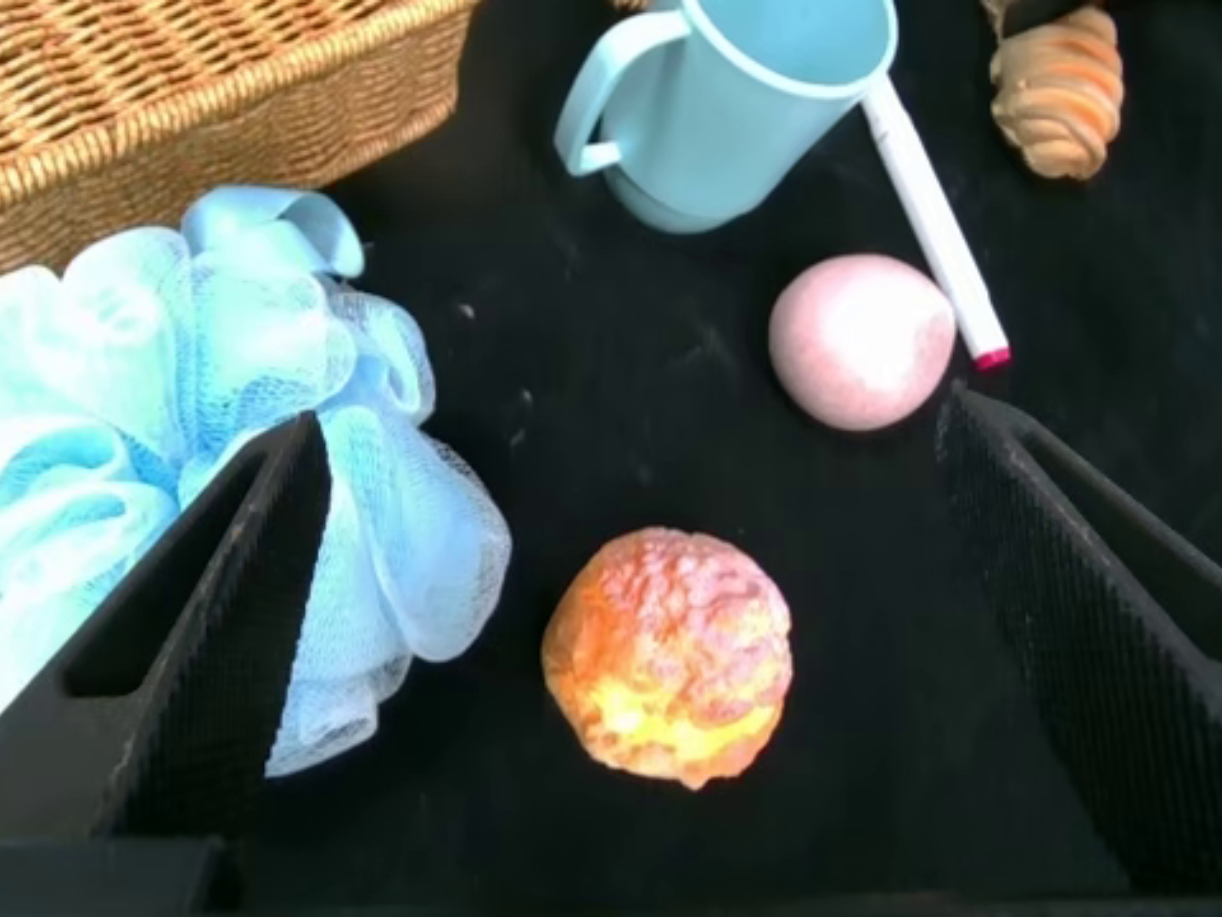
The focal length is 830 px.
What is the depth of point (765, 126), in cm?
26.1
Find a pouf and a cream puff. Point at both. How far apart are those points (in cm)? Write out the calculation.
Pouf: at (98, 485), depth ~ 14.7 cm
Cream puff: at (670, 653), depth ~ 22.5 cm
Gap in the image plane ~ 12.3 cm
Depth gap = 22.5 - 14.7 = 7.8 cm
Distance = sqrt(gap in the image plane**2 + depth gap**2) = sqrt(12.3**2 + 7.8**2) = 14.6 cm
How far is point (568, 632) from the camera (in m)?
0.247
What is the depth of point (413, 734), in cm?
24.8
